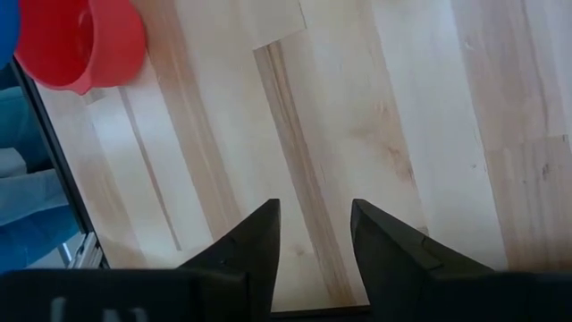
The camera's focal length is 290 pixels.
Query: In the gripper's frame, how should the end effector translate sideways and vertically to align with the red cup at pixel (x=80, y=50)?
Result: 18.3 cm left, 5.9 cm up.
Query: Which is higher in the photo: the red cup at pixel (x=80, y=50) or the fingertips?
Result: The red cup at pixel (x=80, y=50).
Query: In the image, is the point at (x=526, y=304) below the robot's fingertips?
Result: Yes.
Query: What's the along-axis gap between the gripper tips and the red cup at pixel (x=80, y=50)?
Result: 15.9 cm.
